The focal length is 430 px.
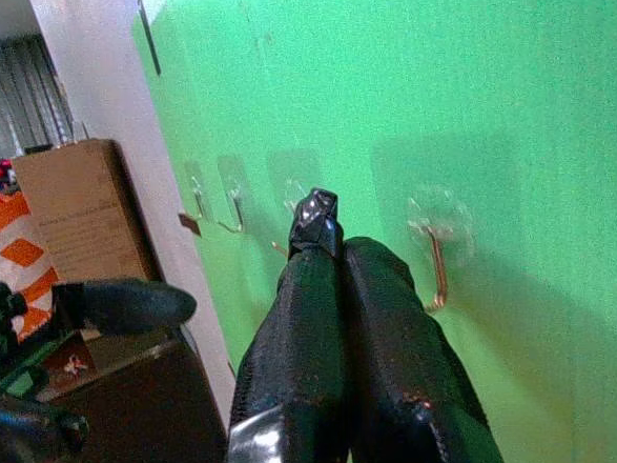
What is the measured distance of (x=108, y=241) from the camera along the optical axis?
0.850 metres

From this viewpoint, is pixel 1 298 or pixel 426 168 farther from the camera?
pixel 1 298

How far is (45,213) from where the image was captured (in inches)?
32.04

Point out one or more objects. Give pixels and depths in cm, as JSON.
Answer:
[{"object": "cardboard box", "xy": [76, 214], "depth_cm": 82.6}]

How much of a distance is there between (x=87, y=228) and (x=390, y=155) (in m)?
0.843

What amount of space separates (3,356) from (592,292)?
23.9 cm

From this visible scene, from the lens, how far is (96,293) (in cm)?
21.7

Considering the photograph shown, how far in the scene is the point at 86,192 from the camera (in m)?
0.823

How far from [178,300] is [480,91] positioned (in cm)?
16.5

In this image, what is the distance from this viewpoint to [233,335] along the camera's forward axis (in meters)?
0.470

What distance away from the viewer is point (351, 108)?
0.485 feet

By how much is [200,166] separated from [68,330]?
16.9 centimetres

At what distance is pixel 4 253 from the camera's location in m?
0.819

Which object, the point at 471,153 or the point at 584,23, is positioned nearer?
the point at 584,23

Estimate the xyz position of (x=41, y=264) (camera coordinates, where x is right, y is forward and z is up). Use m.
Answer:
(-0.541, 0.840, -0.067)

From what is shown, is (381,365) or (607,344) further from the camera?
(607,344)

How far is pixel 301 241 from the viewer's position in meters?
0.105

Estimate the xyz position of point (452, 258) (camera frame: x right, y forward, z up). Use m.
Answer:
(0.043, 0.128, -0.008)
